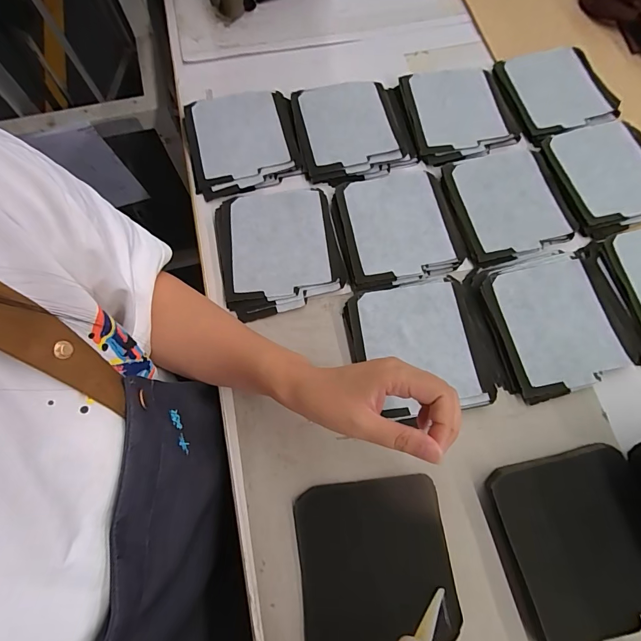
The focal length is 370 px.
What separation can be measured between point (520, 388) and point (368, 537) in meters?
0.210

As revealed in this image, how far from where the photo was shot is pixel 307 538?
33.6cm

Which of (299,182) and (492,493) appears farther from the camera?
(299,182)

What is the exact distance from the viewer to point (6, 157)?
201mm

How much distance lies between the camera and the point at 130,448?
0.798 ft

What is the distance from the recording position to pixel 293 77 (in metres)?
0.520

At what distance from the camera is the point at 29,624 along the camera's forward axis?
19.1 centimetres

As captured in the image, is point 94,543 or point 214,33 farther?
point 214,33

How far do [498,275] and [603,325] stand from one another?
11.8 centimetres

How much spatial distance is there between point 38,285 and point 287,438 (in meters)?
0.244

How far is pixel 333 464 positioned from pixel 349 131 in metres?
0.404

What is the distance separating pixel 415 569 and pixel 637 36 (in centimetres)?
76.9

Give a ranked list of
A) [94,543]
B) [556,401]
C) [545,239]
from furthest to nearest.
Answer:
[545,239], [556,401], [94,543]

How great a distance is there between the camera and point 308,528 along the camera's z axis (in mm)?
338

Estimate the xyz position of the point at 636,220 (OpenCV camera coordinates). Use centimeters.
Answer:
(37.1, -11.7, 43.4)

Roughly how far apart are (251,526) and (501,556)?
0.227 metres

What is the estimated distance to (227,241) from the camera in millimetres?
437

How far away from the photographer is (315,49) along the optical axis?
1.814ft

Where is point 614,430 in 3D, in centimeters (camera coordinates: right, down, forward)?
(29.4, 11.0, 36.7)

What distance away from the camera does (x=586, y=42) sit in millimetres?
568

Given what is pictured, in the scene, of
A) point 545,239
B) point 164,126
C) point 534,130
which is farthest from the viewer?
point 164,126

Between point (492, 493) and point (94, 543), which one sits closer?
point (94, 543)

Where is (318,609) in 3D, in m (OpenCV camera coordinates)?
(-0.001, 0.250, 0.318)
